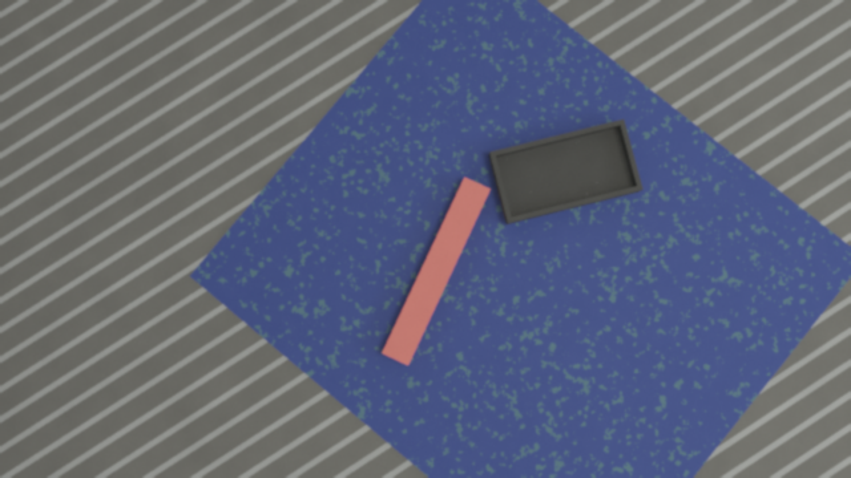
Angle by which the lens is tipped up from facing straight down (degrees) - 5°
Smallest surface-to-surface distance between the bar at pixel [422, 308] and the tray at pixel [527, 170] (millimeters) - 6 millimeters
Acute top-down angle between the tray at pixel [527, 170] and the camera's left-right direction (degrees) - 14°
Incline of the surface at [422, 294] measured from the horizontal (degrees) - 0°
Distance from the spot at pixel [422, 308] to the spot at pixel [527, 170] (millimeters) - 138 millimeters
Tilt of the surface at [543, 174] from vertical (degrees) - 90°
